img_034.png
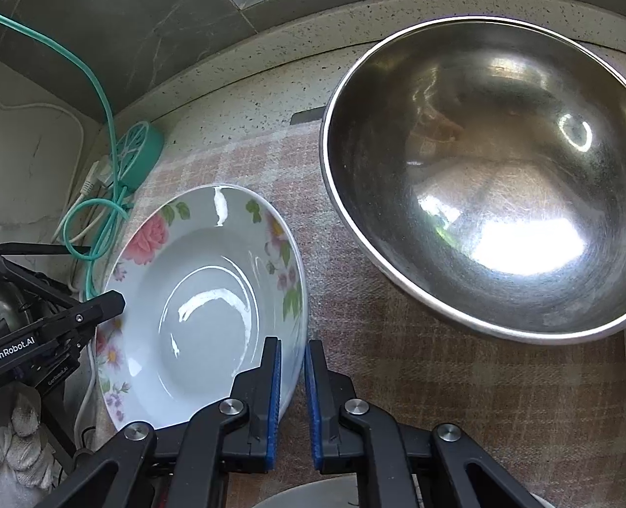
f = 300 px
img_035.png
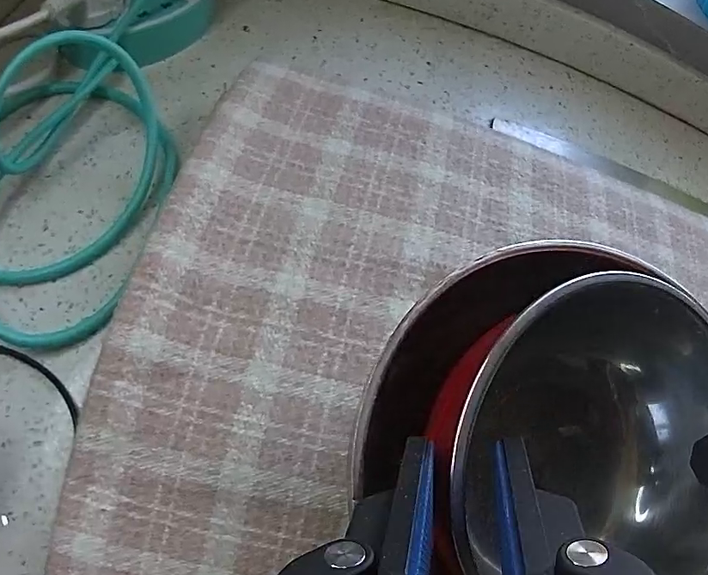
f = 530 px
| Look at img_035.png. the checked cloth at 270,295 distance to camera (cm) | 21.2 |
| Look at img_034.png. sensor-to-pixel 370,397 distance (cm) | 13.5 |
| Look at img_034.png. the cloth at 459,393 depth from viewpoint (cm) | 11.8 |
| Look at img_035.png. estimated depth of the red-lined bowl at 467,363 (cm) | 12.8 |
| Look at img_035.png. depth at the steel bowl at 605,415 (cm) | 15.7 |
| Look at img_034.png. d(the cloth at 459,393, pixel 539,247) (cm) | 7.3 |
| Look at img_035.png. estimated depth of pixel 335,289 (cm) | 21.8 |
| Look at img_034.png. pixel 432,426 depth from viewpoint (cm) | 11.8 |
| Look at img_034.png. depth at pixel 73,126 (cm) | 37.0 |
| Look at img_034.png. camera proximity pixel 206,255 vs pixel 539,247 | pixel 539,247 |
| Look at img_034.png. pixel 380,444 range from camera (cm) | 6.2 |
